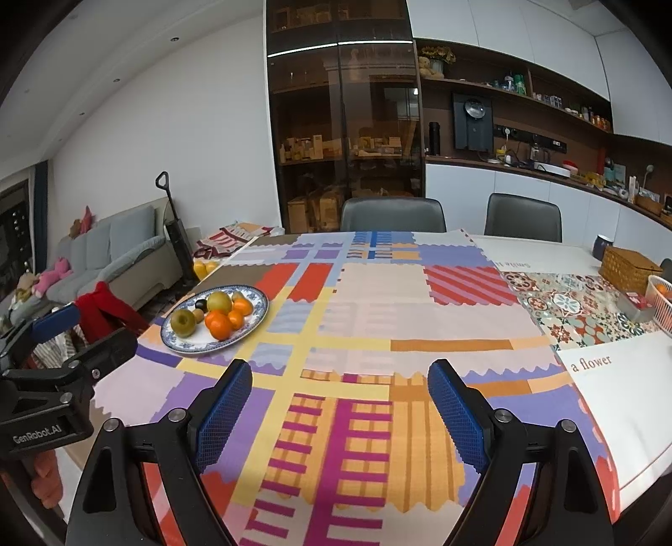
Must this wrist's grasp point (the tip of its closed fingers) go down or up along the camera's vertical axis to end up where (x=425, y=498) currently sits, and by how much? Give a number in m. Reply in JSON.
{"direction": "down", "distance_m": 0.152}

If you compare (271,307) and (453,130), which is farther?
(453,130)

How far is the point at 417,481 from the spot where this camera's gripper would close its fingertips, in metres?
0.169

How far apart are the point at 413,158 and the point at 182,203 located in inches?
72.50

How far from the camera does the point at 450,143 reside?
137.0 centimetres

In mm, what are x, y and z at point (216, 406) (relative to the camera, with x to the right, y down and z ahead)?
(-44, 41, 78)

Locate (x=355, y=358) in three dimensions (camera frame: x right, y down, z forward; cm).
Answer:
(2.0, 9.4, 34.4)

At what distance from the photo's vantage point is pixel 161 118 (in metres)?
1.455

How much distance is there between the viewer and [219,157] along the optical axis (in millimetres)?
1617

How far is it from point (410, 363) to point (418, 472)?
0.504 feet

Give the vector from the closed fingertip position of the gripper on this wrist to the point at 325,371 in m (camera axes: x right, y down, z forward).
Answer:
(-0.020, 0.070, 0.197)

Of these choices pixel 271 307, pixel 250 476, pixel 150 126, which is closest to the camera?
pixel 250 476

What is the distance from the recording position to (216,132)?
152.2 cm

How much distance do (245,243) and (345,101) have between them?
1.043 m

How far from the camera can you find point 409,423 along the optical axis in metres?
0.247

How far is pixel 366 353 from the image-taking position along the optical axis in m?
0.352

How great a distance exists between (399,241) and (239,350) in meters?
0.559

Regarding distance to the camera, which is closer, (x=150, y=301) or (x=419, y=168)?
(x=419, y=168)

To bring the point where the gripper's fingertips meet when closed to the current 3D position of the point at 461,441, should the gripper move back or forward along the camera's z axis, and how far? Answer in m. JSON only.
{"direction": "back", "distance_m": 0.056}

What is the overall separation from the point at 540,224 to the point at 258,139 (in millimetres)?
1758

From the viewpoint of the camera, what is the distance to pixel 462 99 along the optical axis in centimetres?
116.1

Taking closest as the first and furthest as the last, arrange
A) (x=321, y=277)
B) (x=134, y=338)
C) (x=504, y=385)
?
(x=134, y=338), (x=504, y=385), (x=321, y=277)

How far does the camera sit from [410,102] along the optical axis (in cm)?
111.5

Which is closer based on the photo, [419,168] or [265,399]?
[265,399]

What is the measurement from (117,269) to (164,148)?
1.102 m

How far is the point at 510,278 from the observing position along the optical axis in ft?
1.677

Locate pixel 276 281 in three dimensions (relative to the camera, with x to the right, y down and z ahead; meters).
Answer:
(-0.140, -0.019, 0.563)
